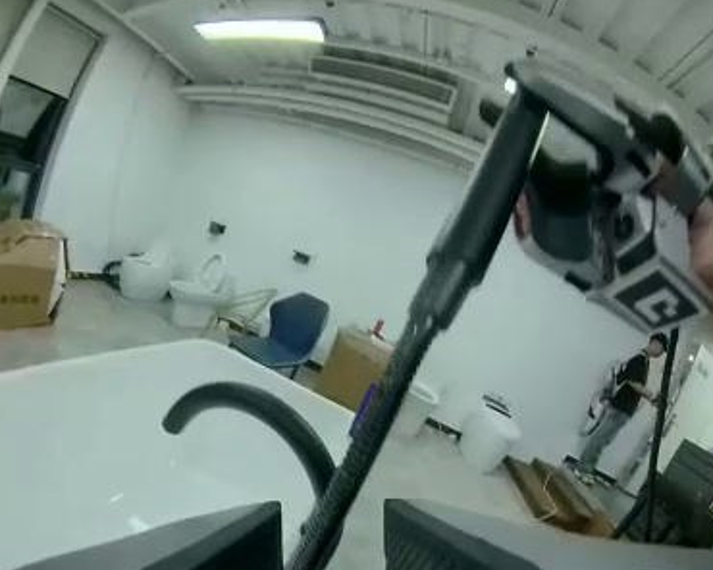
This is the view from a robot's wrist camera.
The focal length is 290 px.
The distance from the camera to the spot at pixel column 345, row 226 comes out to 10 feet.
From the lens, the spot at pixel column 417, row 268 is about 10 feet away.
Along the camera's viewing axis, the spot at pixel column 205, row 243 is 11 feet out.
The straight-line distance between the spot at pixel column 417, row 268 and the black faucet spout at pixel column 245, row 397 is 9 feet.
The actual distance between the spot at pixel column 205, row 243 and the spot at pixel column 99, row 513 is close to 11 feet.
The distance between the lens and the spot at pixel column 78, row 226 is 8 feet.
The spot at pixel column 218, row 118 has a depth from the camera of 11 feet.
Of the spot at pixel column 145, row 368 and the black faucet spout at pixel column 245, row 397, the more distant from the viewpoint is the spot at pixel column 145, row 368.
